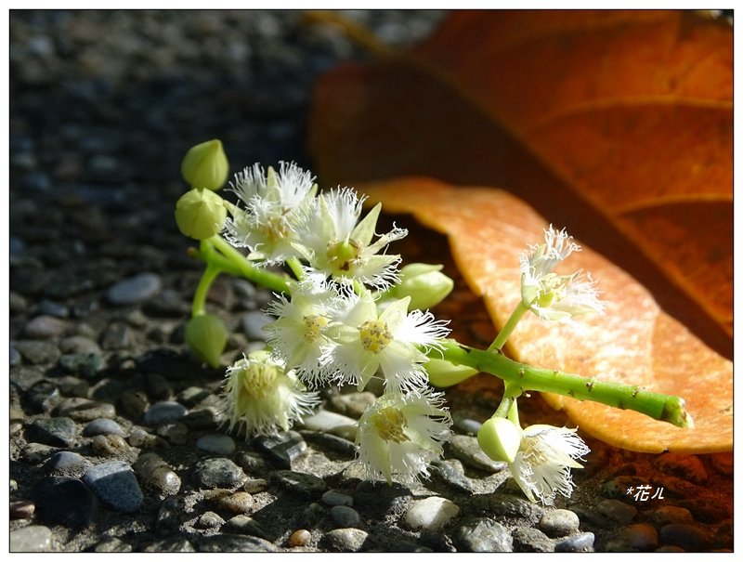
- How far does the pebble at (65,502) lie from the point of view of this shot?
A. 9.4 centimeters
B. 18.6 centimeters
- B.
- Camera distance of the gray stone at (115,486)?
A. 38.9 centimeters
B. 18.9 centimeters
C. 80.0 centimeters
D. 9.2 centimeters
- B.
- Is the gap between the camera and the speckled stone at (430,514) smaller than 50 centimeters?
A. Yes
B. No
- A.
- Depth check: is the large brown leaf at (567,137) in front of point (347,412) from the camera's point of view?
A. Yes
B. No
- B.
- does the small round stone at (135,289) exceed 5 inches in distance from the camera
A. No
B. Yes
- B.
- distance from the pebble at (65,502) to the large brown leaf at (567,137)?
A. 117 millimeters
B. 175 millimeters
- A.
